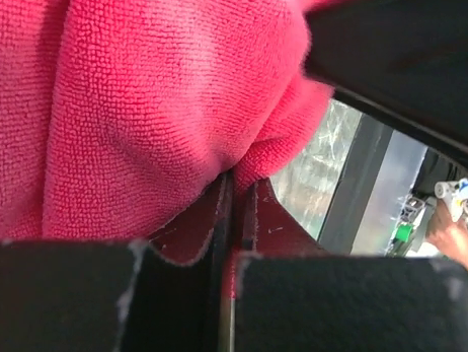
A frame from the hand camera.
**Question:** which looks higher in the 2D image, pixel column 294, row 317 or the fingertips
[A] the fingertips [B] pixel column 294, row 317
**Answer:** A

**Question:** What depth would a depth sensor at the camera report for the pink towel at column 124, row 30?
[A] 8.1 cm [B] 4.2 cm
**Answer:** A

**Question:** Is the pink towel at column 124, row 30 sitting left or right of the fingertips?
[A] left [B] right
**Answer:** A

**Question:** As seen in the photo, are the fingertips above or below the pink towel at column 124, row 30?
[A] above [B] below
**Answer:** B

